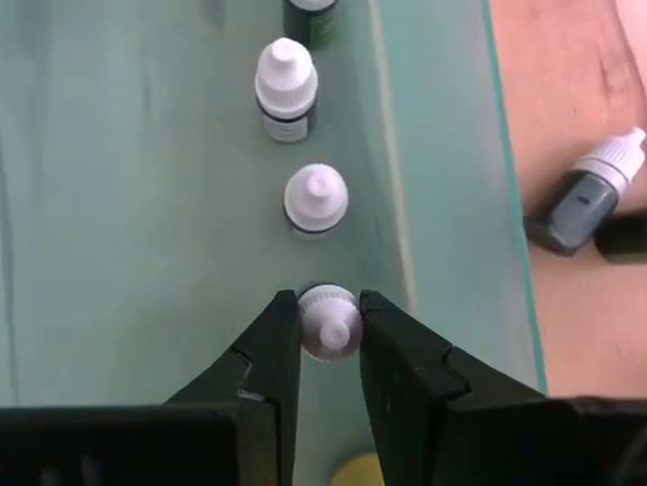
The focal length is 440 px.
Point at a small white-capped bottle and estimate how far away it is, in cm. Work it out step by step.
Position in the image: (316, 189)
Edges: (292, 177), (337, 223)
Span in pixels = sqrt((337 - 292)**2 + (223 - 177)**2) = 64 px
Actual span ~ 1.7 cm
Distance from the camera = focal length * actual span / span in pixels = 440 * 1.7 / 64 = 11.7 cm
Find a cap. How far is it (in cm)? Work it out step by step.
Position in the image: (615, 159)
Edges: (599, 143), (639, 169)
Span in pixels = sqrt((639 - 599)**2 + (169 - 143)**2) = 48 px
Actual span ~ 1.4 cm
Distance from the camera = focal length * actual span / span in pixels = 440 * 1.4 / 48 = 12.8 cm
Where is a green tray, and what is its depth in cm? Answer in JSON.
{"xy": [115, 250], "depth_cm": 15.2}
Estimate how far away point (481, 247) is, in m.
0.151
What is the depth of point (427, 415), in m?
0.065
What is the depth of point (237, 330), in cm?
15.0
